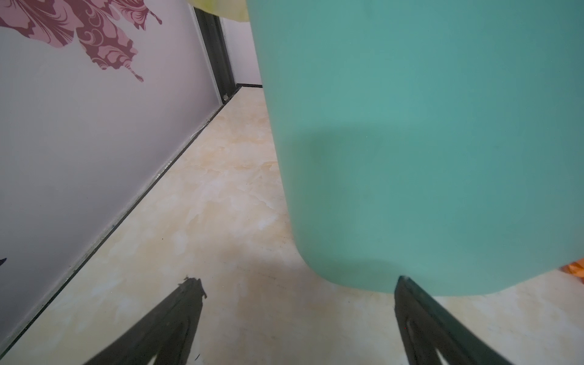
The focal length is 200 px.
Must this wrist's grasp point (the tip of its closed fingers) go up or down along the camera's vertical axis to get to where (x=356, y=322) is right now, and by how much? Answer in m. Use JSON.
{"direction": "down", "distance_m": 0.053}

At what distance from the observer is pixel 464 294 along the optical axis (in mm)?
158

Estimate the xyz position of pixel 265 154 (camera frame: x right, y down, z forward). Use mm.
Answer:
(-41, -27, 286)

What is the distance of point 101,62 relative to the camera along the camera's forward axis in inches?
9.83

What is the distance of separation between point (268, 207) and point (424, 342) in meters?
0.17

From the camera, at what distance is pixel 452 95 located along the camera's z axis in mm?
64

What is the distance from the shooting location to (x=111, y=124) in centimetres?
27.0

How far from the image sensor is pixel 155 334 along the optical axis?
65 millimetres

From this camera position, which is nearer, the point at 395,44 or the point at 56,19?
the point at 395,44

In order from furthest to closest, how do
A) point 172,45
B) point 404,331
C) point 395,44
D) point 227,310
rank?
point 172,45 > point 227,310 > point 404,331 > point 395,44

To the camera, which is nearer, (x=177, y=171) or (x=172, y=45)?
(x=177, y=171)

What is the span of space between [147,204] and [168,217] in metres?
0.04

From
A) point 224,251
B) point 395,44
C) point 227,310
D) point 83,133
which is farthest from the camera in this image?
point 83,133

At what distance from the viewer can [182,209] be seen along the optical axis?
0.23 meters

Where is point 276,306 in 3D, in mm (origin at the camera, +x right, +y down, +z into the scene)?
(-15, 98, 164)

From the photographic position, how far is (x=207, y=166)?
0.28 meters

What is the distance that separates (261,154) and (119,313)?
204mm

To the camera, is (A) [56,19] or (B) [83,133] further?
(B) [83,133]

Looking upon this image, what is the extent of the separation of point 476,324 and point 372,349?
0.08 meters

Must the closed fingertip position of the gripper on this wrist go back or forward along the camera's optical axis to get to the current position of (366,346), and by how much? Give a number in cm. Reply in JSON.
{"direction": "forward", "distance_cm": 5.1}

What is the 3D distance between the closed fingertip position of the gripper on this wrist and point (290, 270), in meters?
0.09

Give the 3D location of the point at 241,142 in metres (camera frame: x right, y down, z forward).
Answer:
(-0.080, -0.048, 0.310)

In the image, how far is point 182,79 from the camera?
14.14 inches

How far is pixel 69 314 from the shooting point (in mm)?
166

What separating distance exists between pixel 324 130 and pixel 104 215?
1.070ft

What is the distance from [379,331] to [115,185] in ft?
1.14

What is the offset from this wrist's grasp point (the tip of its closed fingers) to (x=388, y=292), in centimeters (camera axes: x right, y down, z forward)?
(7.5, 3.6, 6.8)
